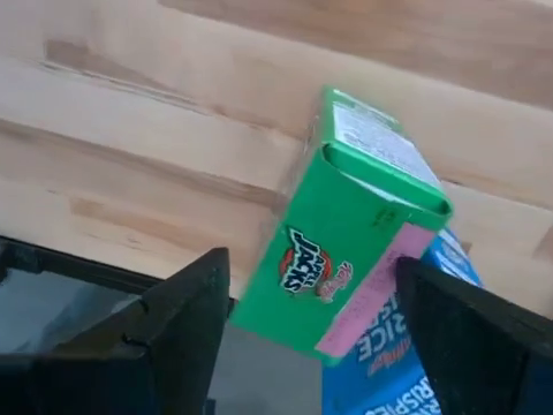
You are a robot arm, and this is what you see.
[INFO] depth reading for the surface at (281, 134): 8.7 inches
[INFO] the surface at (256, 111) depth from viewpoint: 8.5 inches
[INFO] camera range to the blue box at (377, 379): 5.6 inches
[INFO] the surface at (373, 280)/the surface at (409, 341) farther from lens: the surface at (409, 341)
[INFO] the surface at (190, 58) distance from viewpoint: 8.2 inches
[INFO] the blue box at (377, 379)–the surface at (190, 58) distance: 7.2 inches
